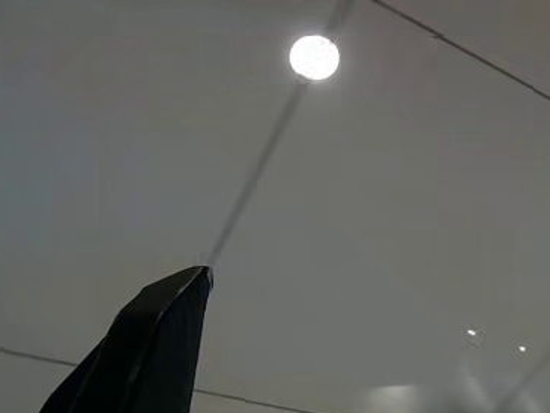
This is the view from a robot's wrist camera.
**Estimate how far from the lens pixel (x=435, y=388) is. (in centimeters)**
91.8 cm.

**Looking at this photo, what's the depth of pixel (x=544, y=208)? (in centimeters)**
78.8 cm.

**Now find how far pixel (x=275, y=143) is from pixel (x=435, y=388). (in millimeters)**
472 mm.

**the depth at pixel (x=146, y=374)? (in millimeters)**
83 mm.

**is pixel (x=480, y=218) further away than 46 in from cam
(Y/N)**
N.

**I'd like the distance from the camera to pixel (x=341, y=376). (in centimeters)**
89.2 cm.

